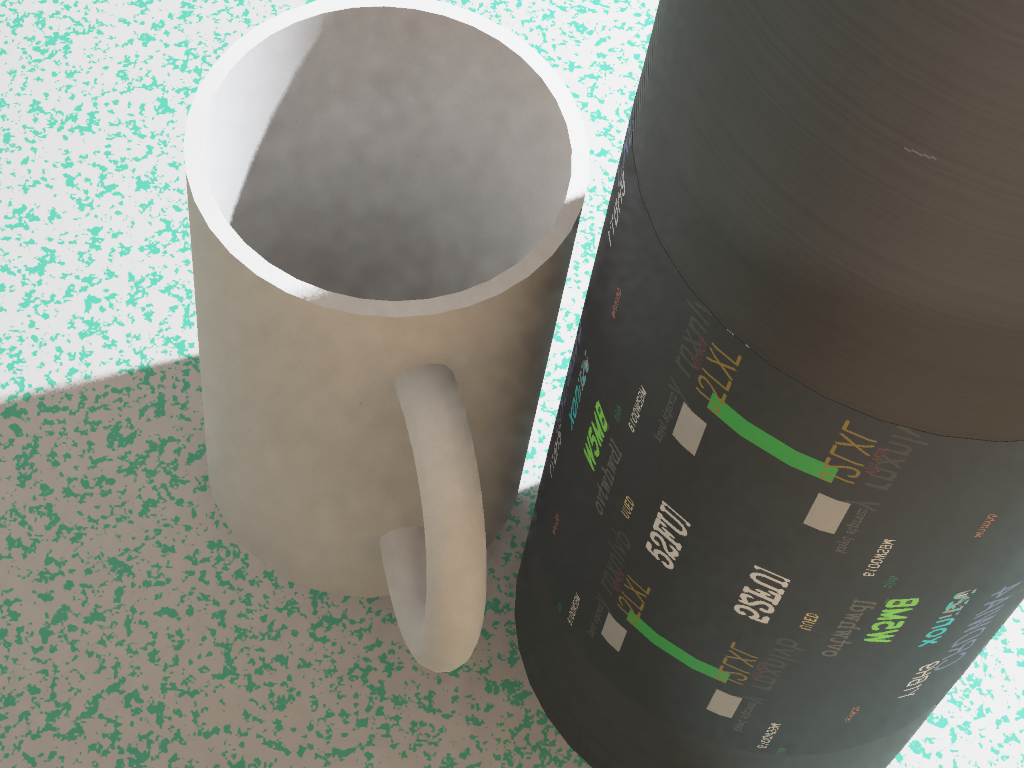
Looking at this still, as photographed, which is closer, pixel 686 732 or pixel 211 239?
pixel 211 239

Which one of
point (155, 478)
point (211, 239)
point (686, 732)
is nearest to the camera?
point (211, 239)

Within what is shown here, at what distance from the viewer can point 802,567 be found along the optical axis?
274 millimetres

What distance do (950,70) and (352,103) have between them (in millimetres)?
180

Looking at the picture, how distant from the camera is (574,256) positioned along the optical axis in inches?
17.16

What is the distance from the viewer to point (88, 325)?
0.413 m

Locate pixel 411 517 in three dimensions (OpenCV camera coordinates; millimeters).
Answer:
(-19, 25, 358)

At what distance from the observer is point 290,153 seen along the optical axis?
355 millimetres

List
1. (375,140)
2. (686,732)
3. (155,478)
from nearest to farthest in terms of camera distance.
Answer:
1. (686,732)
2. (375,140)
3. (155,478)

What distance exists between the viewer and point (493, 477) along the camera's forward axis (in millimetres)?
364

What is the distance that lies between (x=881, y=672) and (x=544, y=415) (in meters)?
0.127

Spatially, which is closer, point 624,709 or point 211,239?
point 211,239

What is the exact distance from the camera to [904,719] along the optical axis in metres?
0.336

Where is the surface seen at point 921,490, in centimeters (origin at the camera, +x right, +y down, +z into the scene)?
(5.4, 1.4, 25.0)

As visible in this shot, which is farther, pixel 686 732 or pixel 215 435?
pixel 215 435

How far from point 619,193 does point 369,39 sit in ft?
0.289

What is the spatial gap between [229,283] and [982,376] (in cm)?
13.2

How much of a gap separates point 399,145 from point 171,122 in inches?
3.99

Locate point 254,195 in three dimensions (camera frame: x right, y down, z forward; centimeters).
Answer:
(-4.8, -3.5, 35.7)

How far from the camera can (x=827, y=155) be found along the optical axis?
0.679ft

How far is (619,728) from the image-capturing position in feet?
1.151

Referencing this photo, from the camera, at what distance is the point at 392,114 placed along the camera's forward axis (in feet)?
1.162
